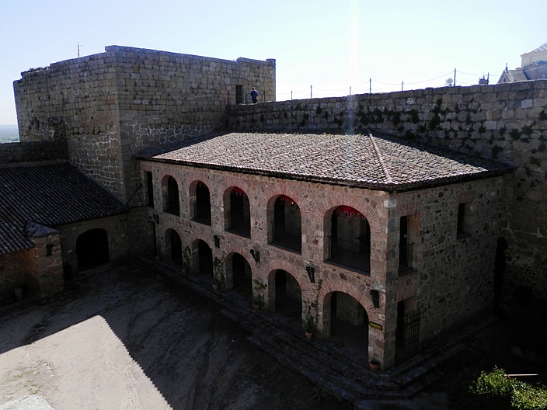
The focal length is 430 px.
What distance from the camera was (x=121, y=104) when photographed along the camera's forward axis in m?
19.0

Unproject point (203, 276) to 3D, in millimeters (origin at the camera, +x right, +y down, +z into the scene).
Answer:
(-2866, 2899, 17631)

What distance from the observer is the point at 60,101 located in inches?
861

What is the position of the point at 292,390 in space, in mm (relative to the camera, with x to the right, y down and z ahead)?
(482, 4682, 10921)

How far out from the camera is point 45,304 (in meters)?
16.0

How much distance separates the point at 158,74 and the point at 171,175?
17.8 ft

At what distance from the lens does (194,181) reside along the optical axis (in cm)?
1652

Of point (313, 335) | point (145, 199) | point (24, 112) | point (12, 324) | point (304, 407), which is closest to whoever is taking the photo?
point (304, 407)

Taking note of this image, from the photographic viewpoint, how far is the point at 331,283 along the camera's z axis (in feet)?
38.4

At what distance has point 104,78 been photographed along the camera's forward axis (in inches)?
751

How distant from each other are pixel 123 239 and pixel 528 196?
16.1 m

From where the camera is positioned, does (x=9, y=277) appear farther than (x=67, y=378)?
Yes

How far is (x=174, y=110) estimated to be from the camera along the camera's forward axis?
68.4 feet

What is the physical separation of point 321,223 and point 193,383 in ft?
17.8

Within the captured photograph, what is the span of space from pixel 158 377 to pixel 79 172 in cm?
1325

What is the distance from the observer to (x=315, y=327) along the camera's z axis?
1248 cm

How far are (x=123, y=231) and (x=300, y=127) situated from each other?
9.23 metres

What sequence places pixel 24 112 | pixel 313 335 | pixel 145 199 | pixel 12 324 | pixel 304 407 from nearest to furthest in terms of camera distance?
pixel 304 407 < pixel 313 335 < pixel 12 324 < pixel 145 199 < pixel 24 112

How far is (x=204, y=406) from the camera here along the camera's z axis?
1059 centimetres

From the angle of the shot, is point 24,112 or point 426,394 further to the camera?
point 24,112

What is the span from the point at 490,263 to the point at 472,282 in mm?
1079

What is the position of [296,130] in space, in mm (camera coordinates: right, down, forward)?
(960, -3103, 18008)

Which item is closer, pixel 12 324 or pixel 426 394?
pixel 426 394
